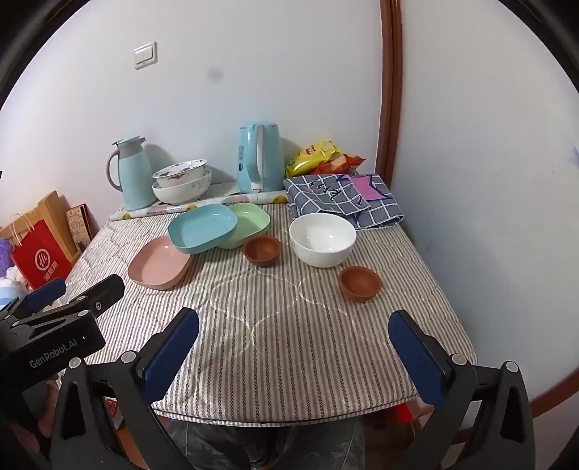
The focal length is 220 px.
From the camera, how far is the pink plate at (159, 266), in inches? 16
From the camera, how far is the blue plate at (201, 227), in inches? 18
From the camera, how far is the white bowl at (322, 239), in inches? 17
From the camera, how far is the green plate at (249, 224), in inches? 20
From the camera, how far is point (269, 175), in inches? 23
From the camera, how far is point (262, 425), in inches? 8
